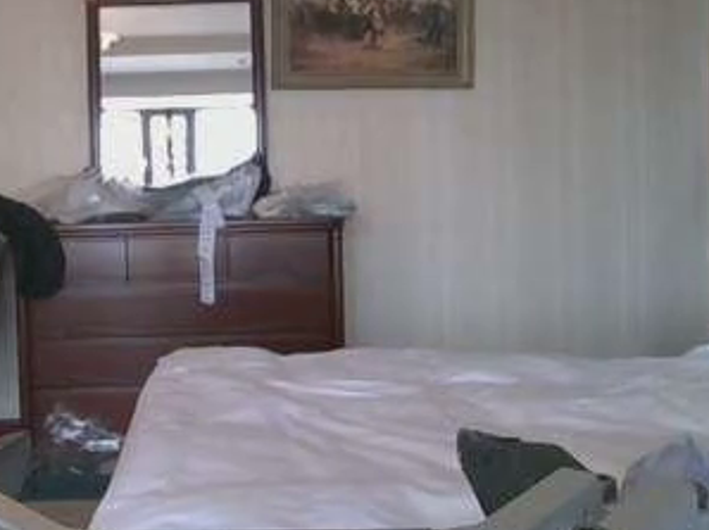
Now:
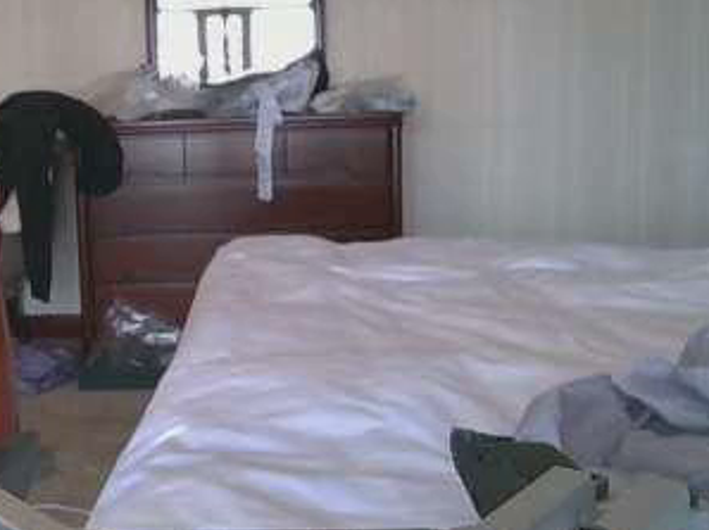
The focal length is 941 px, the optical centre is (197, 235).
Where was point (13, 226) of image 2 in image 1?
out of view
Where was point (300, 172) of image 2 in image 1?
[243, 275]
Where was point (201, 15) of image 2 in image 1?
[145, 115]
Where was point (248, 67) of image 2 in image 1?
[192, 170]
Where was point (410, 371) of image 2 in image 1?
[352, 505]
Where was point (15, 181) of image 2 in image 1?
out of view
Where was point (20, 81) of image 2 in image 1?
out of view
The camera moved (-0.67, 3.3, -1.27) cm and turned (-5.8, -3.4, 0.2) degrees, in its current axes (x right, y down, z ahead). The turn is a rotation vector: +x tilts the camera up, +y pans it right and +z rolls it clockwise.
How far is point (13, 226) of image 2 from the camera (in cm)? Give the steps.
Same point in image 1: out of view, so can't triangulate
Depth by eye ≈ 313.3 cm
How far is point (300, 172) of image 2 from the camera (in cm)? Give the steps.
Same point in image 1: (243, 275)
Lens distortion: small
Corrected for the turn = (243, 275) rotated by (5.8, 3.4, -0.2) degrees = (299, 179)
Shift in y = 179 - 172 = 7 px, too small to triangulate
Depth by eye ≈ 333.2 cm
